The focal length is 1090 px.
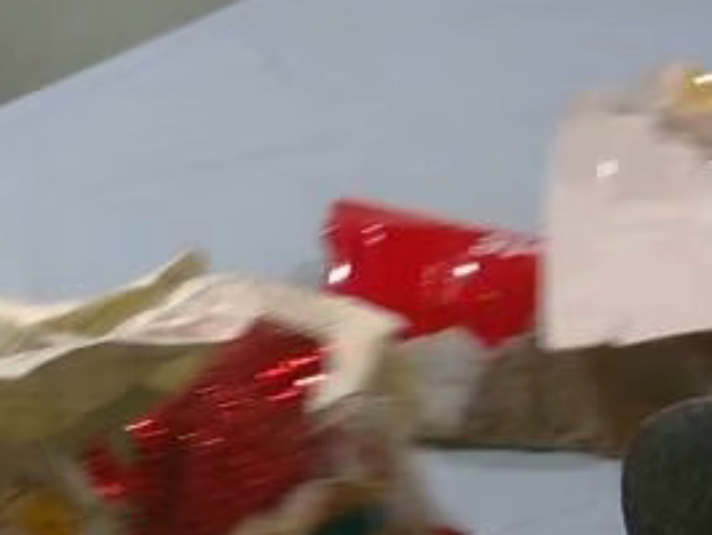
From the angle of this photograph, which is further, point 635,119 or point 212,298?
point 635,119

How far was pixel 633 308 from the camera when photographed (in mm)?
213

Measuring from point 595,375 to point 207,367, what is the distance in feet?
0.345

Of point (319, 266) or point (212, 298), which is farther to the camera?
point (319, 266)

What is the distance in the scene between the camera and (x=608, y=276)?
0.733 feet

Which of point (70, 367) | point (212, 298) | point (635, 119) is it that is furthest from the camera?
point (635, 119)

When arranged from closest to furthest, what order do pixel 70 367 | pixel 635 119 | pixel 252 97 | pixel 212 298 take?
1. pixel 70 367
2. pixel 212 298
3. pixel 635 119
4. pixel 252 97

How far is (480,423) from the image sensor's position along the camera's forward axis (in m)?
0.233

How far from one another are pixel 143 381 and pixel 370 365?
1.35 inches

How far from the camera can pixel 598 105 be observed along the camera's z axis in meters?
0.270

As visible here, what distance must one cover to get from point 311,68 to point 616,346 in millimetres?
311

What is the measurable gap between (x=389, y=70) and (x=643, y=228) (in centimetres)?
26.8

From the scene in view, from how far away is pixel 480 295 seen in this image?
9.14 inches

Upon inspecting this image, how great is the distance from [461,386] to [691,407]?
0.132 m

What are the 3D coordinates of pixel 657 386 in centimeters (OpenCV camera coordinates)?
(5.9, 2.4, 22.3)

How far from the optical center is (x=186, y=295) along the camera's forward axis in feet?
0.717

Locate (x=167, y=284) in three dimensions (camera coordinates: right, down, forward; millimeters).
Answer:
(-42, 4, 236)

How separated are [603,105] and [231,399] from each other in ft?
0.526

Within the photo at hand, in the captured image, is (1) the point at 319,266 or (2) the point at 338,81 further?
(2) the point at 338,81

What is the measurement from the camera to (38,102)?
0.491 meters

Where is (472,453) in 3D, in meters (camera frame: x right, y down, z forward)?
(0.024, 0.040, 0.233)

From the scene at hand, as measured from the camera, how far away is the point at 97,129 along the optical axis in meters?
0.446

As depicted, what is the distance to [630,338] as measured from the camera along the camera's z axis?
0.204 metres
